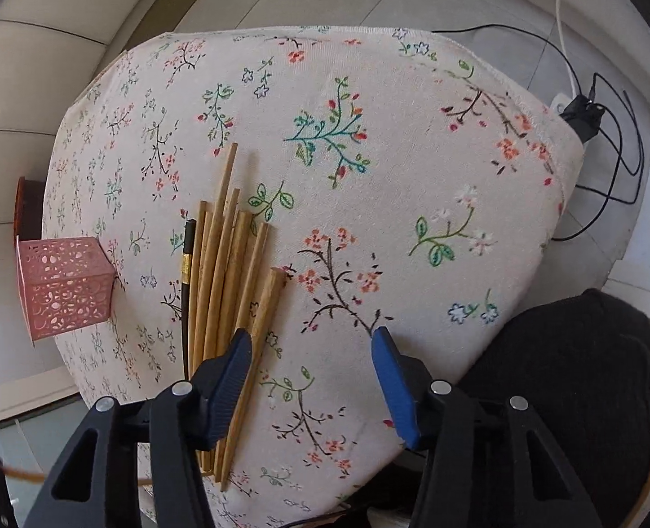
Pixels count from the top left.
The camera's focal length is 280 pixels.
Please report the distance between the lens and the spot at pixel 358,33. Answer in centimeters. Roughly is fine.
14cm.

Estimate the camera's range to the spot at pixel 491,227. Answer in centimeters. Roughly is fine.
10cm.

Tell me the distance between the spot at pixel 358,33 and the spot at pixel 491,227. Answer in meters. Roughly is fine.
0.15m.

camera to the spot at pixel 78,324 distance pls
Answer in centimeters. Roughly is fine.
19cm.

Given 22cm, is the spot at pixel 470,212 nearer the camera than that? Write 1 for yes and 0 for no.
1

